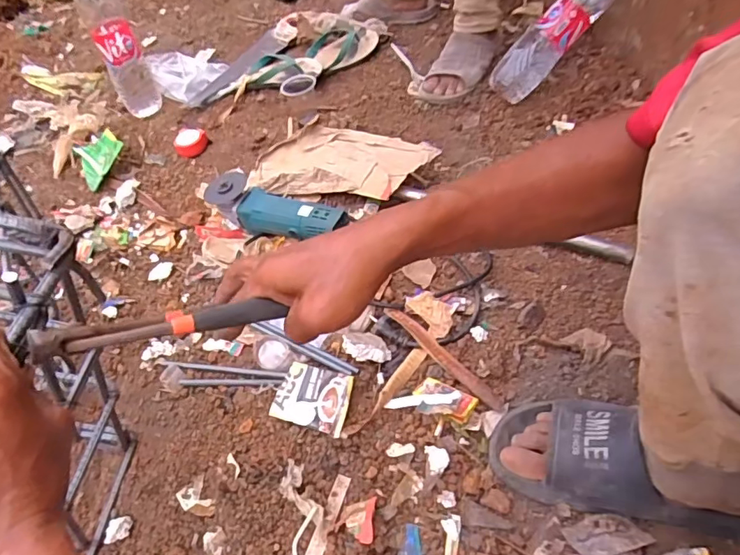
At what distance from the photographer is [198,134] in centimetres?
102.6

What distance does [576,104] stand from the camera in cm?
105.5

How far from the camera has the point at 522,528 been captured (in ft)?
1.75

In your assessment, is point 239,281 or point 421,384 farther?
point 421,384

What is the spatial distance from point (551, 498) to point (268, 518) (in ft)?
0.99

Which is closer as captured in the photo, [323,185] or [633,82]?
[323,185]

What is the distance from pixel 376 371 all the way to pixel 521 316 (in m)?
0.21

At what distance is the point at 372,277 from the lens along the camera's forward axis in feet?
1.10

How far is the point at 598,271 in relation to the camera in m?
0.76

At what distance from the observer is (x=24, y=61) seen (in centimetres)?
134.6

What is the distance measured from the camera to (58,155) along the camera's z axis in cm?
104.0

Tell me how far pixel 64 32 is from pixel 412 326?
147.2 cm

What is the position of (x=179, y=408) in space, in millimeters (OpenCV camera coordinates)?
(-252, 172, 650)

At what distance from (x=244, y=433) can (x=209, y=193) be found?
0.41 metres

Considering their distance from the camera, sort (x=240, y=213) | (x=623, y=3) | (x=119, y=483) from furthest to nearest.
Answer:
(x=623, y=3) > (x=240, y=213) > (x=119, y=483)

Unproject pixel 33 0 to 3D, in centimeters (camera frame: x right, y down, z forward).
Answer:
(-110.3, -90.1, 162.5)

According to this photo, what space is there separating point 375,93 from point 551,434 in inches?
31.81

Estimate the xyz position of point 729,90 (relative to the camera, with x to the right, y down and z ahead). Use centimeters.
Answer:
(15.0, -7.8, 23.3)

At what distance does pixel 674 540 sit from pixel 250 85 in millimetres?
1090

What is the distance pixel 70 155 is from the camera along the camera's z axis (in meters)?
1.04

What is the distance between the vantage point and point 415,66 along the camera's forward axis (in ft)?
3.94

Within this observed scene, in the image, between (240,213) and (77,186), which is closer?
(240,213)

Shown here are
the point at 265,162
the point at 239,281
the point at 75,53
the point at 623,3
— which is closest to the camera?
the point at 239,281
